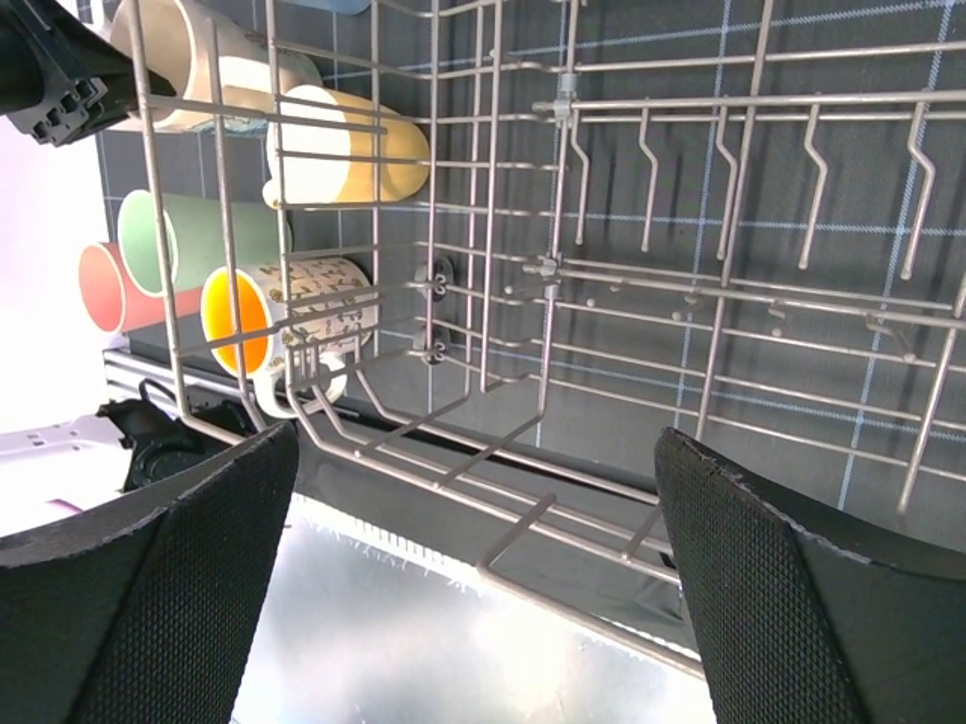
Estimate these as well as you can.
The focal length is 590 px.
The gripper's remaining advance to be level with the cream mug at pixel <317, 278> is 27.9 cm.
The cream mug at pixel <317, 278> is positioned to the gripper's left.
